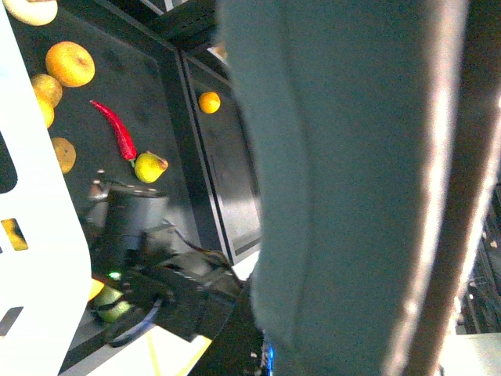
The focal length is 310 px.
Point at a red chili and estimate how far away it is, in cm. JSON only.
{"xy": [117, 129], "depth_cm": 70.1}
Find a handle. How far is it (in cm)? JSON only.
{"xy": [344, 188], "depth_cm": 6.1}
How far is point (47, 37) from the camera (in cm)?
61.8
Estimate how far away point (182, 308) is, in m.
0.27
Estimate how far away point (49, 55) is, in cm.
56.9
